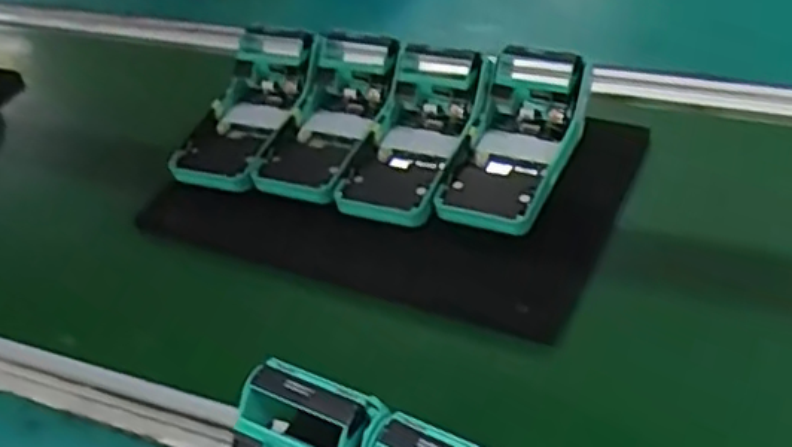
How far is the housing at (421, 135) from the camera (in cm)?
69.2
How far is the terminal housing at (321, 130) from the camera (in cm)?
73.5
